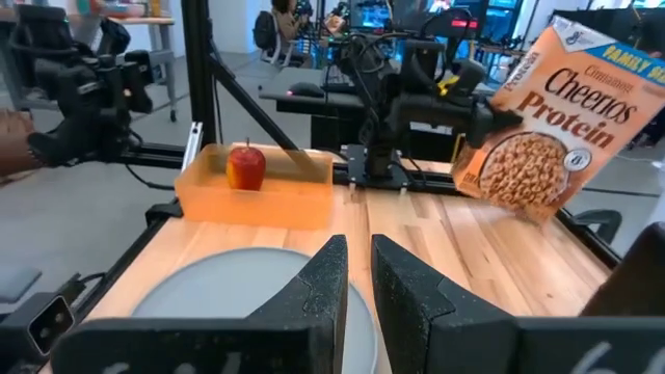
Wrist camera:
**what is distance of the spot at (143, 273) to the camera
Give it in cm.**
43.8 centimeters

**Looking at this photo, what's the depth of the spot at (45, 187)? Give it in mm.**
2103 millimeters

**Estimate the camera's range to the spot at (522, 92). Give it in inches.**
20.6 inches

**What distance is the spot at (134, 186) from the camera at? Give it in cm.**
222.0 centimeters

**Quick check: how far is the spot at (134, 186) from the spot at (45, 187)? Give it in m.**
0.513 meters

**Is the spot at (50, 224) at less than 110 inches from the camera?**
yes

